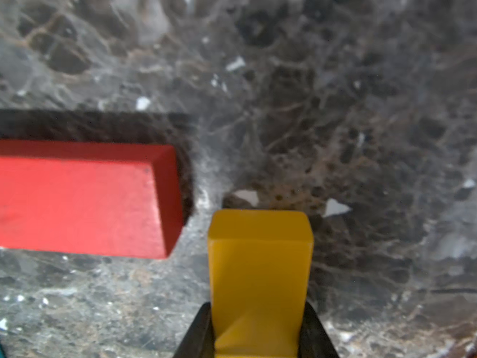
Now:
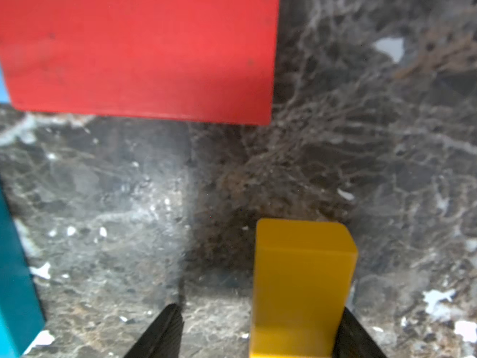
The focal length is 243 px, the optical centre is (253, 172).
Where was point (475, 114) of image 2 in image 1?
[324, 245]
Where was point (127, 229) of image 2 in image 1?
[64, 301]
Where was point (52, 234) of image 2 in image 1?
[6, 299]
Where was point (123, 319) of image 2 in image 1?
out of view
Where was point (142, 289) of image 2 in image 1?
[80, 343]
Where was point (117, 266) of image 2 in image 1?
[59, 326]
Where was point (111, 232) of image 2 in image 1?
[51, 301]
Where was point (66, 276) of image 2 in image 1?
[19, 329]
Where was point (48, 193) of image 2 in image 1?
[1, 271]
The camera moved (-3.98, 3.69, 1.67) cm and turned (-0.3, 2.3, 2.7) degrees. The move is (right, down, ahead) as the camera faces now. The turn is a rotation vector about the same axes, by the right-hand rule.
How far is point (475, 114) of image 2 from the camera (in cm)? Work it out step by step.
Match in image 1: (324, 245)
Lens distortion: small
Corrected for the turn = (324, 245) rotated by (0.3, -2.3, -2.7) degrees = (317, 240)
Shift in x = 317 - 475 = -158 px
Pixels from centre = 317 - 253 = 64 px
Depth = (focal length * move right - pixels from centre * move ahead) / shift = (243 * (-3.98) - 64 * 1.67) / (-158) = (-967.14 - 106.88) / (-158) = -1074.02 / (-158) = 6.8 cm
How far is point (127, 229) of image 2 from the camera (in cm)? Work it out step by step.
Match in image 1: (64, 301)
Lens distortion: small, but non-square pixels can throw off triangulation
Depth ~ 8.6 cm
